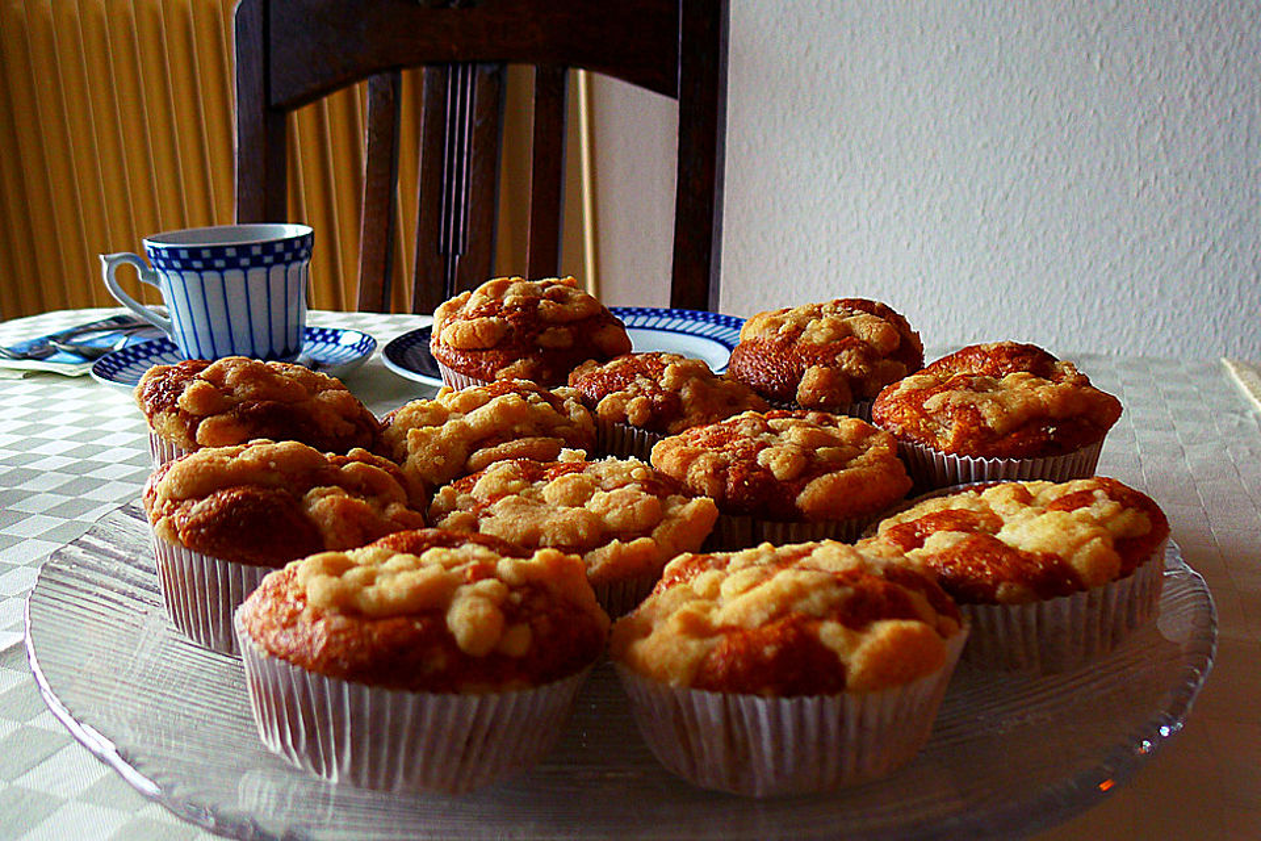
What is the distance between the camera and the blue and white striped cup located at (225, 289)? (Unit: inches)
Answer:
27.3 in.
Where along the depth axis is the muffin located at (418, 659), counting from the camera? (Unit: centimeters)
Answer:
35.8 cm.
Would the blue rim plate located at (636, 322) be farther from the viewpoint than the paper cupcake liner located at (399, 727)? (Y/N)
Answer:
Y.
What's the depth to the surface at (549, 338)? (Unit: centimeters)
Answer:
62.9 cm.
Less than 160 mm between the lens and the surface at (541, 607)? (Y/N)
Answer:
N.
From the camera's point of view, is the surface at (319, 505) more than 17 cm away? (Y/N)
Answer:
Y.
